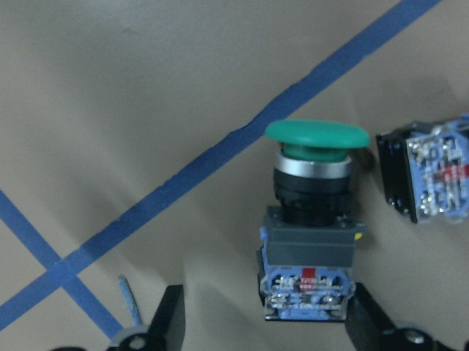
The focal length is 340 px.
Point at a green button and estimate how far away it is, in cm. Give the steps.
Position in the image: (310, 140)
Edge pixels: (268, 137), (368, 144)
Apparent size = sqrt((368 - 268)**2 + (144 - 137)**2) = 100 px
True size ~ 3.5 cm
Distance from the camera = focal length * true size / apparent size = 340 * 3.5 / 100 = 11.9 cm
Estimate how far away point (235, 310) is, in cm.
16.6
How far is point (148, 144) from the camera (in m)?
0.152
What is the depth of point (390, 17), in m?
0.142
